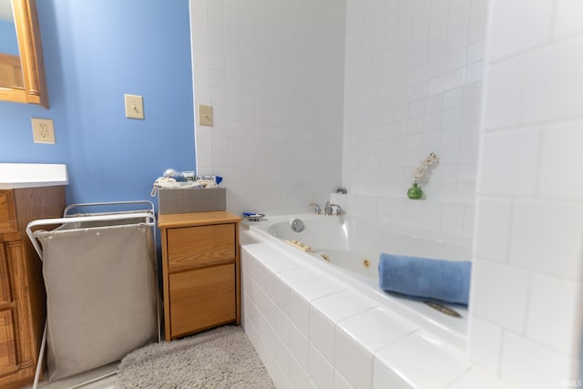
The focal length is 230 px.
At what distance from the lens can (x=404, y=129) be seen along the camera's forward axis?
1539 millimetres

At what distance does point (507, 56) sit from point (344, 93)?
1.79m

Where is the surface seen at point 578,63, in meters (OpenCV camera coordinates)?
(0.36, -0.16, 0.29)

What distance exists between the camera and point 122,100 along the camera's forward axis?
1.26 metres

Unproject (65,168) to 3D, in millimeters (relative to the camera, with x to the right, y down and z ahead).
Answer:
(-1137, -133, 1153)

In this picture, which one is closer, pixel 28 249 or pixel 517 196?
pixel 517 196

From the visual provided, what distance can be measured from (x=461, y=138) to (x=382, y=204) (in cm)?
61

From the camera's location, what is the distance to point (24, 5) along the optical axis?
101cm

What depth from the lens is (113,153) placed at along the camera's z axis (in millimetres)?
1265

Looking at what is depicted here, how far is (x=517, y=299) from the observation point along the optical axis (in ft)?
1.14

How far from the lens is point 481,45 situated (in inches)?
46.1

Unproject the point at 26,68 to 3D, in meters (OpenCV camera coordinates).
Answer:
(-1.18, -0.56, 1.02)

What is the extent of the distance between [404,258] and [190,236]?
876 millimetres

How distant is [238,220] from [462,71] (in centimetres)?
144

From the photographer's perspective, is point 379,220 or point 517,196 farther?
point 379,220

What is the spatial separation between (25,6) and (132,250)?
1.18 m

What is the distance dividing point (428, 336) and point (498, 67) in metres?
0.53

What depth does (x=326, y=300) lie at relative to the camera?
25.1 inches

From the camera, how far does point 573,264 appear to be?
0.30m

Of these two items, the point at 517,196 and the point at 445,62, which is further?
the point at 445,62

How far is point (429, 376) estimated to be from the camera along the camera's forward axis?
0.40 m

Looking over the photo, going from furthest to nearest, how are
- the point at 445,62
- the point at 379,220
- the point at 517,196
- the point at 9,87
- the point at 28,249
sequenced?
the point at 379,220 > the point at 445,62 > the point at 9,87 > the point at 28,249 > the point at 517,196

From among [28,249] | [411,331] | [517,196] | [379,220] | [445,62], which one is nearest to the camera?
[517,196]
